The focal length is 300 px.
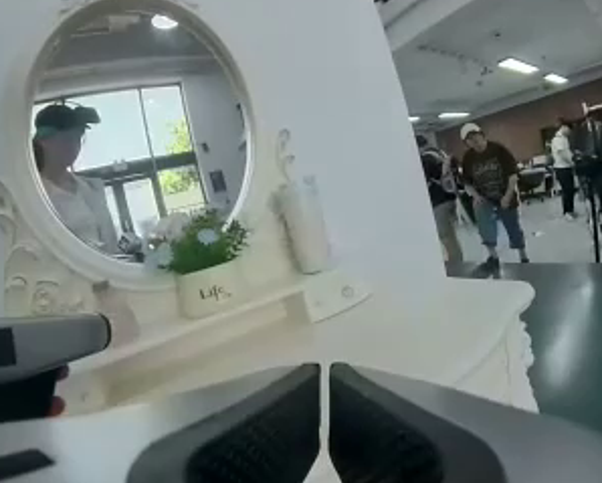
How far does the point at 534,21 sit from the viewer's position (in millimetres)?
2178

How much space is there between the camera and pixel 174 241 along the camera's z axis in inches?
18.79

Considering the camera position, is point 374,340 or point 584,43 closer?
point 374,340

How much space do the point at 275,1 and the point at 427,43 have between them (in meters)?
2.842

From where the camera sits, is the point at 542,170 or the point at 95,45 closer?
the point at 95,45

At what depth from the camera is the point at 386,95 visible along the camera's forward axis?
88.0 centimetres

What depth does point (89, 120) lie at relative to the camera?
1.685ft

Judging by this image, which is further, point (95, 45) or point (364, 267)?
point (364, 267)

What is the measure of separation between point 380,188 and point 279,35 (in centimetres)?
49.4

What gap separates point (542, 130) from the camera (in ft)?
12.264

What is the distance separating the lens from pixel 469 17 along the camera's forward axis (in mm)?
2137

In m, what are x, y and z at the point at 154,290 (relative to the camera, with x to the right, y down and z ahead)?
(-0.267, 0.090, 0.536)

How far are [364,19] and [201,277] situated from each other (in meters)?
0.943

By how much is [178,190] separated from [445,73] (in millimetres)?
4205

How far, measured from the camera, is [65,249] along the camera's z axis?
467 millimetres

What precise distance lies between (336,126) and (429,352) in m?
0.599

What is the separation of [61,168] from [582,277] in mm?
2923

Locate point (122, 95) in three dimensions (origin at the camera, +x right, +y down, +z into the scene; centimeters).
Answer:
(-36.8, -28.8, 54.2)

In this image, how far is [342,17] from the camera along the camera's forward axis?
79.8cm

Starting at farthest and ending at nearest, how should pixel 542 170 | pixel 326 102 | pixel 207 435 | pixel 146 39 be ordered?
1. pixel 542 170
2. pixel 326 102
3. pixel 146 39
4. pixel 207 435

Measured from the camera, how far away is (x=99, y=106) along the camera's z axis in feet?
1.711

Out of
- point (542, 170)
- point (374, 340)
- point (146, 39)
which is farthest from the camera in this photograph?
point (542, 170)

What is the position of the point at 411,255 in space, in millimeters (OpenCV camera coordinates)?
(334, 45, 892)
